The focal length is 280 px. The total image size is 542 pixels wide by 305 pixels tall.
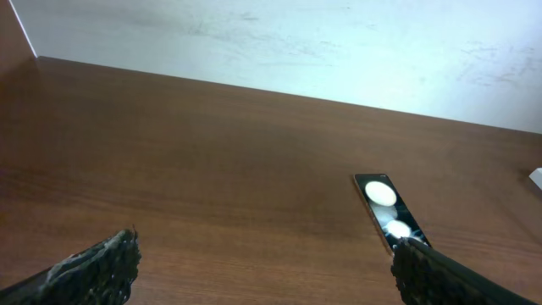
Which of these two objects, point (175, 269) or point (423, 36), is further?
point (423, 36)

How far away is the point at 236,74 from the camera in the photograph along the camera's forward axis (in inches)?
27.31

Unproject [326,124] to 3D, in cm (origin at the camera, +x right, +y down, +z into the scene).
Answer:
(12.8, -6.8, 64.6)

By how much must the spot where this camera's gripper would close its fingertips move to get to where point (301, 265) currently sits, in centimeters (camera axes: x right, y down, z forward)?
(4.2, 11.8, 27.5)

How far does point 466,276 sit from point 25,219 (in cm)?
47.4

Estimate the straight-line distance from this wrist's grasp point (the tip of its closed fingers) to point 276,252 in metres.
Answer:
0.30

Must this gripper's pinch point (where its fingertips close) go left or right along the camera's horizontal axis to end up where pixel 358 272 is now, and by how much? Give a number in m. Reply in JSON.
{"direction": "right", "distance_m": 0.120}

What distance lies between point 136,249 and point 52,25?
0.77 meters

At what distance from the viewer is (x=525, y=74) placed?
26.50 inches

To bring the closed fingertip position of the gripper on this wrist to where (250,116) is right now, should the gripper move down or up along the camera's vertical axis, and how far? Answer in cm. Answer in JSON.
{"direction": "up", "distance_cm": 11.6}

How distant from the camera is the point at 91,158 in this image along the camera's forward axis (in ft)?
1.49

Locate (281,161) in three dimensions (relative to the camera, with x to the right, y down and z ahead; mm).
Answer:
(18, 16, 523)

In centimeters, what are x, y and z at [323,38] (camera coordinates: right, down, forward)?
(12.0, -26.4, 63.2)

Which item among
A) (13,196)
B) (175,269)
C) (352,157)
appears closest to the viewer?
(175,269)

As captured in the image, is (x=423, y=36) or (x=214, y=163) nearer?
(x=214, y=163)

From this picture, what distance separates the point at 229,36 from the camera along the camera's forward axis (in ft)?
2.08

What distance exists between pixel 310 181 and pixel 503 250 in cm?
33.0

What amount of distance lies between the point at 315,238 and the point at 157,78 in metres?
0.54

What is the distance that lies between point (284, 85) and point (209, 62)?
0.20 metres

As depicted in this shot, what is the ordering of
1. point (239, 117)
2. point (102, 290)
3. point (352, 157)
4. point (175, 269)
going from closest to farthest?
point (102, 290), point (175, 269), point (352, 157), point (239, 117)

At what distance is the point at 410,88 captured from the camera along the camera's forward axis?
0.70 m

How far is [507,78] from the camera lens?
68.1 cm

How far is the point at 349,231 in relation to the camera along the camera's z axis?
0.42 metres

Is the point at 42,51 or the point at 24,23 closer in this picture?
the point at 24,23

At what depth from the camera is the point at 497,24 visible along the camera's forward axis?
0.60 metres

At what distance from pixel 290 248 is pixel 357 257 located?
0.10 meters

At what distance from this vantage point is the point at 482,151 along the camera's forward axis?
0.66 m
